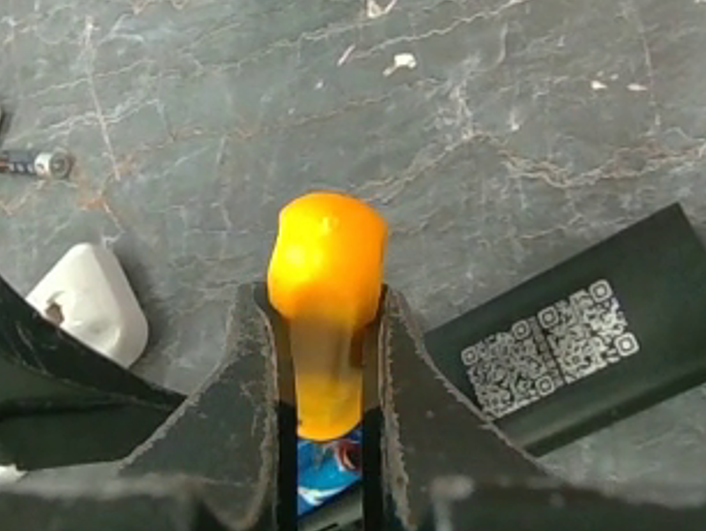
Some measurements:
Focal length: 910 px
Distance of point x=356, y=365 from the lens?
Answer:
about 13.4cm
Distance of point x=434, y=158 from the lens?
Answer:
about 26.3cm
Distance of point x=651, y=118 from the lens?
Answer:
about 23.0cm
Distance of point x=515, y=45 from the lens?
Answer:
about 25.8cm
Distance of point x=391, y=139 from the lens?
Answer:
about 27.3cm
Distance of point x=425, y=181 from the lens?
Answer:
about 26.2cm
